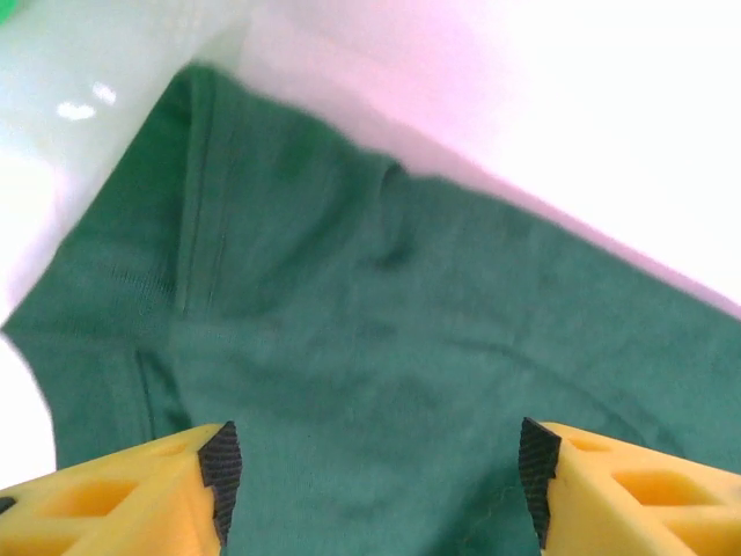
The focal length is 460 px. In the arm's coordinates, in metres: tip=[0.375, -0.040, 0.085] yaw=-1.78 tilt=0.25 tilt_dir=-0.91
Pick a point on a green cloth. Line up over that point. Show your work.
Green cloth: at (405, 324)
Spot straight below the gripper: (348, 341)
Gap right in the picture ≈ 0.019 m
Gap up in the picture ≈ 0.004 m
Picture right, in the arm's axes = (cos(yaw), sin(yaw)) = (cos(-1.78), sin(-1.78)) = (-0.208, -0.978)
Picture up, in the arm's axes = (-sin(yaw), cos(yaw)) = (0.978, -0.208)
Move = gap right * picture right + gap up * picture up = 0.019 * (-0.208, -0.978) + 0.004 * (0.978, -0.208) = (0.000, -0.019) m
New position = tip + move = (0.375, -0.040) + (0.000, -0.019) = (0.375, -0.059) m
Length of the move = sqrt(0.000^2 + (-0.019)^2) = 0.019 m
Lined up before moving (within 0.02 m)? 0.019 < 0.02, so yes
